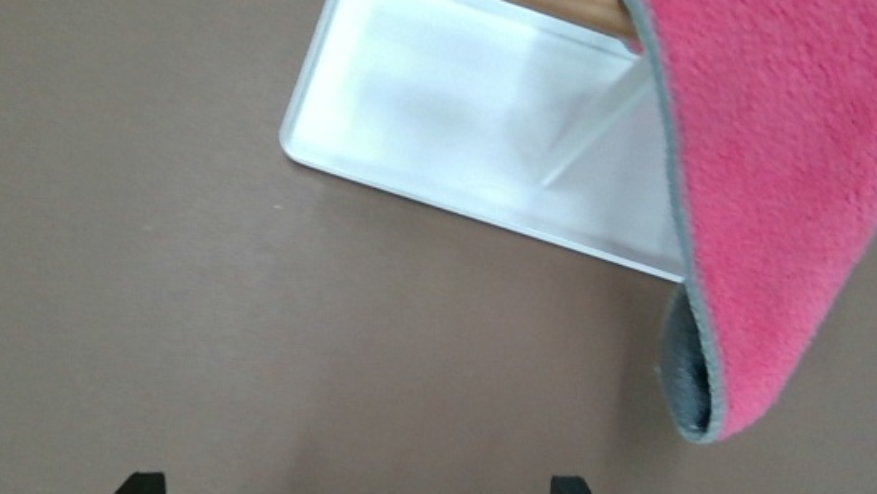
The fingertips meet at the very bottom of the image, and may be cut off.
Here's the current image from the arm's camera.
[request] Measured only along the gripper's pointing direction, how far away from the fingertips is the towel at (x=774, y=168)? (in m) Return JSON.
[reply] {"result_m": 0.016}
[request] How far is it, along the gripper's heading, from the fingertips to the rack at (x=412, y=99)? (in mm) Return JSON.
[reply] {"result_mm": 145}
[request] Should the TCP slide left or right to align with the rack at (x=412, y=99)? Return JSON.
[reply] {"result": "right"}
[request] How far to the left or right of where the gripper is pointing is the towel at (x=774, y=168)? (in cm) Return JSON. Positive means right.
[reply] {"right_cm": 11.0}
